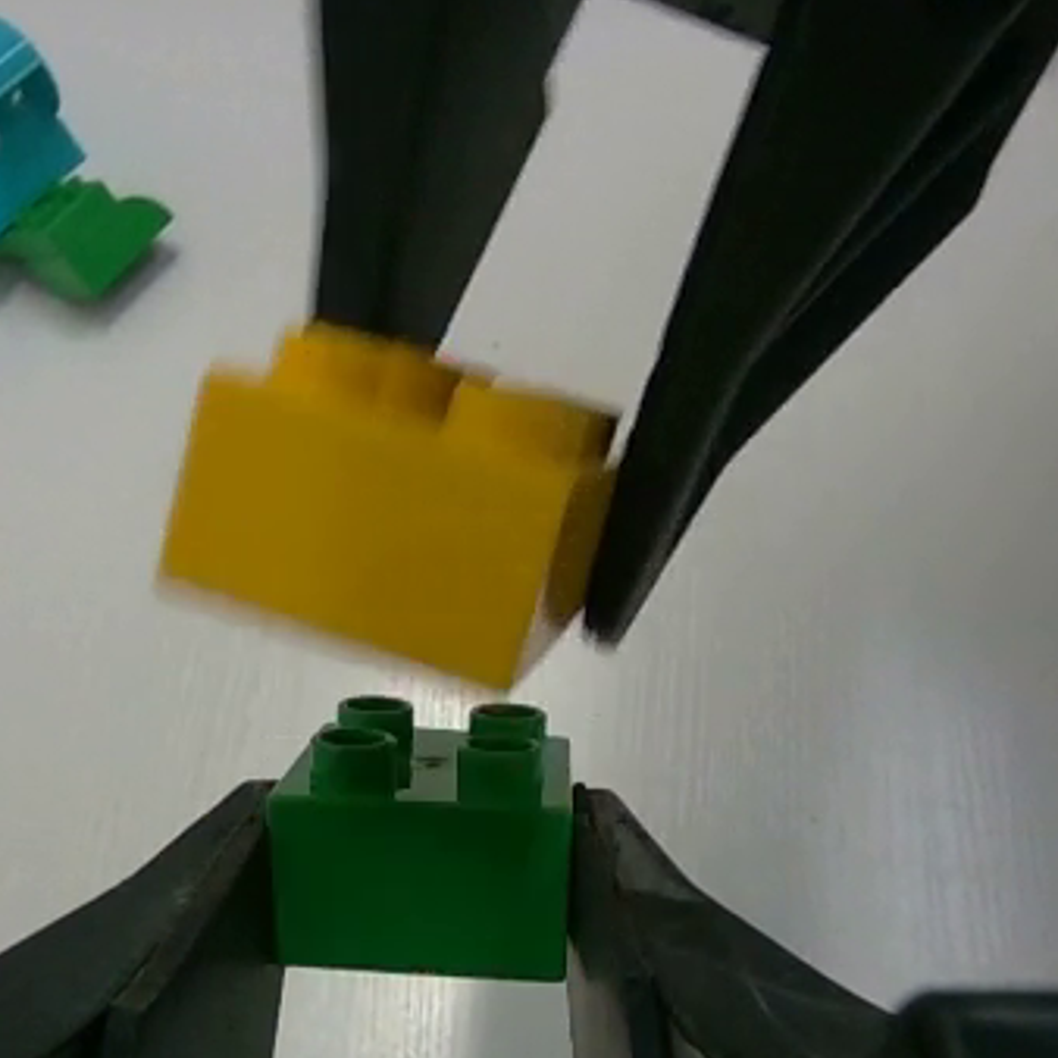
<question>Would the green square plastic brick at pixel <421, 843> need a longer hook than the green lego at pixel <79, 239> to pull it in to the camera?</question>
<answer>no</answer>
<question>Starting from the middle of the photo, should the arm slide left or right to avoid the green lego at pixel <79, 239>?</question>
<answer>right</answer>
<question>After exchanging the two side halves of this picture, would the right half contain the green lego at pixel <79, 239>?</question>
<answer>yes</answer>
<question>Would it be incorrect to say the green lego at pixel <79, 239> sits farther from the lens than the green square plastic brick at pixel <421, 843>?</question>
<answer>no</answer>
